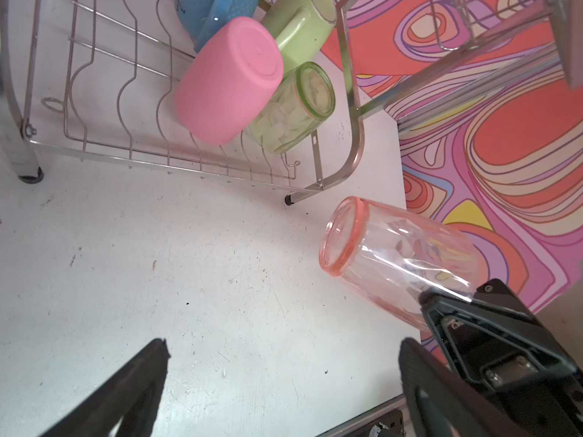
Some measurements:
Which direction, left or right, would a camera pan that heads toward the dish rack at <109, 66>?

left

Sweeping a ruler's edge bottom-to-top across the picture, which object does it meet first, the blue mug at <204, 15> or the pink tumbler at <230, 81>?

the pink tumbler

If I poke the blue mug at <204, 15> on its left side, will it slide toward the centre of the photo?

yes

